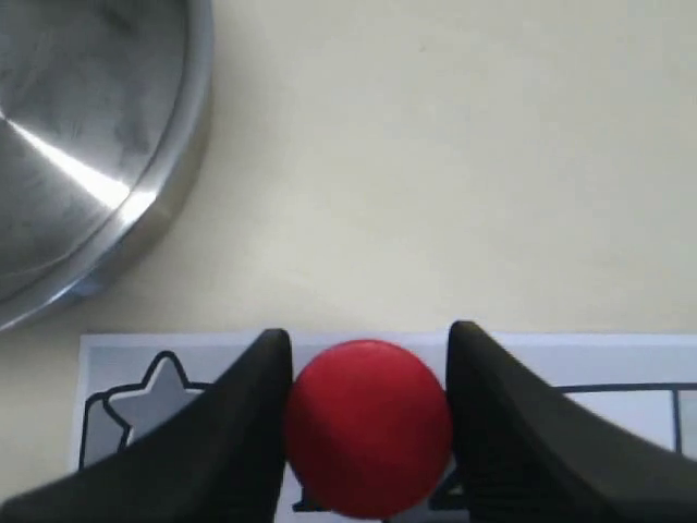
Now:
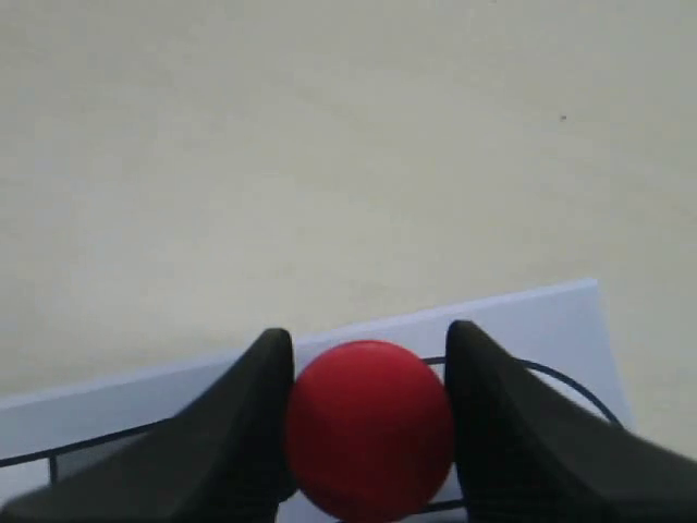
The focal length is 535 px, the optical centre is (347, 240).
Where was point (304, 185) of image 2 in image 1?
[655, 167]
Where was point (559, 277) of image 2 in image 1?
out of view
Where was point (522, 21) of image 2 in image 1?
out of view
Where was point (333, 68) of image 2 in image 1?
[694, 41]
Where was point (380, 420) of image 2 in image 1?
moved
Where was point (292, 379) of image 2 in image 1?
on the gripper
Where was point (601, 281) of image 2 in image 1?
out of view
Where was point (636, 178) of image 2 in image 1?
out of view
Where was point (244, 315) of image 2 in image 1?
[581, 296]
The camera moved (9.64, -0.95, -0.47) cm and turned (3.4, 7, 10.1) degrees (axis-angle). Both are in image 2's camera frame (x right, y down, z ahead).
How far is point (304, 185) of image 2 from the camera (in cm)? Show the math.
Same point in image 1: (655, 167)
Lens distortion: small
Without the rotation = (655, 167) rotated by (-3.4, -7, -10.1) degrees = (558, 158)
Disparity in x = 558 - 304 = 254 px
Pixels from centre = 558 - 347 = 211 px
Depth = (focal length * move right - pixels from centre * move ahead) / disparity = (535 * 9.64 - 211 * (-0.47)) / 254 = (5157.4 - (-99.17)) / 254 = 5256.57 / 254 = 20.7 cm
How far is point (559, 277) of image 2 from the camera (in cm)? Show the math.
Same point in image 1: out of view, so can't triangulate
Depth by eye ~ 20.1 cm
